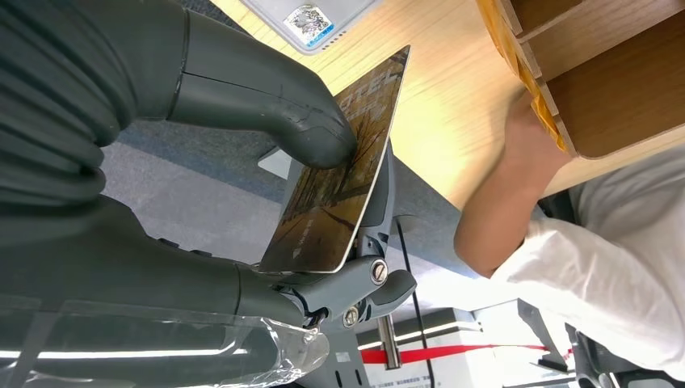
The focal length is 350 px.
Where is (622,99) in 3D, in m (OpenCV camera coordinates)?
(0.160, -0.057, 0.196)

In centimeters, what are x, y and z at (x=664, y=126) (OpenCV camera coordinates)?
(16.9, -3.7, 18.0)

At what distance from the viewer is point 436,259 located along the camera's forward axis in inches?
126.91

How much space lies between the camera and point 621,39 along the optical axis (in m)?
0.206

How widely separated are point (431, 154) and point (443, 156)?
18mm

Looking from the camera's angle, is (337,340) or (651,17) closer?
(651,17)

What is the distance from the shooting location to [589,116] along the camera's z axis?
0.204 metres

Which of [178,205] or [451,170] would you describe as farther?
[178,205]

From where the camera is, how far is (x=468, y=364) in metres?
4.947

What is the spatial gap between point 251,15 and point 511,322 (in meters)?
5.969

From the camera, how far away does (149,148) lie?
56.97 inches

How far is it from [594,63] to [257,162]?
60.61 inches

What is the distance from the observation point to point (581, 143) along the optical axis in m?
0.202

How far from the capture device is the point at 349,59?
28.8 cm

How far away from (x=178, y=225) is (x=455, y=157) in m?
1.953

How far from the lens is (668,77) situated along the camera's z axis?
0.611 feet

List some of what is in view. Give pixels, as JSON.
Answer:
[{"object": "dark printed hotel key card", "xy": [339, 173]}]

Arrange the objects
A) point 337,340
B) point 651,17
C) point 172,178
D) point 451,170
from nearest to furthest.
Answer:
1. point 651,17
2. point 451,170
3. point 337,340
4. point 172,178
